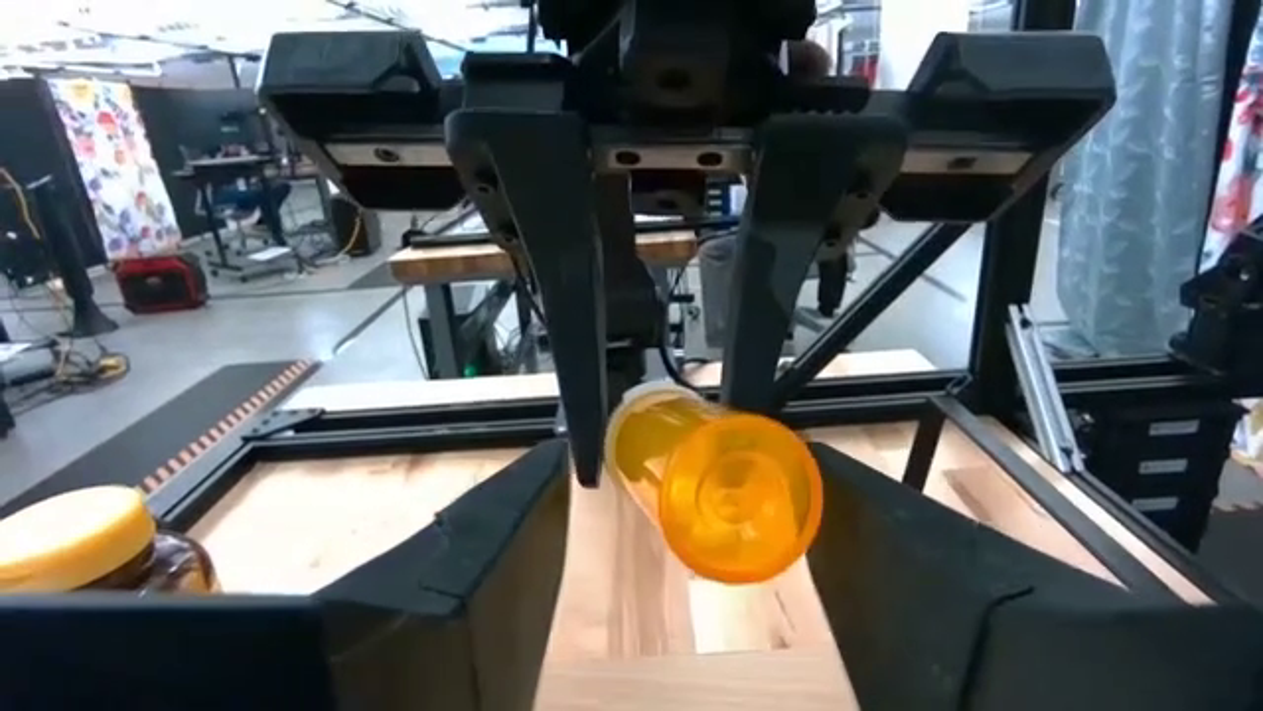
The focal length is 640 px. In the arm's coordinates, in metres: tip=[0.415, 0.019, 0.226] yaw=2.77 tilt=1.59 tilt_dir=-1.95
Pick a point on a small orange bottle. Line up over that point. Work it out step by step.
Small orange bottle: pixel (717, 471)
Going straight down, the gripper lands: below the picture
Error right in the picture ≈ 0.002 m
Error up in the picture ≈ -0.013 m (measured parallel to the ground, though from here the point appears above the landing spot)
Picture right, in the arm's axes = (cos(yaw), sin(yaw)) = (cos(2.77), sin(2.77)) = (-0.932, 0.363)
Picture up, in the arm's axes = (-sin(yaw), cos(yaw)) = (-0.363, -0.932)
Move = error right × picture right + error up × picture up = 0.002 × (-0.932, 0.363) + (-0.013) × (-0.363, -0.932) = (0.003, 0.013) m
New position = tip + move = (0.415, 0.019) + (0.003, 0.013) = (0.418, 0.032) m
Distance to move = √(0.003² + 0.013²) = 0.013 m
Lined up already (within 0.02 m)? 0.013 < 0.02, so yes
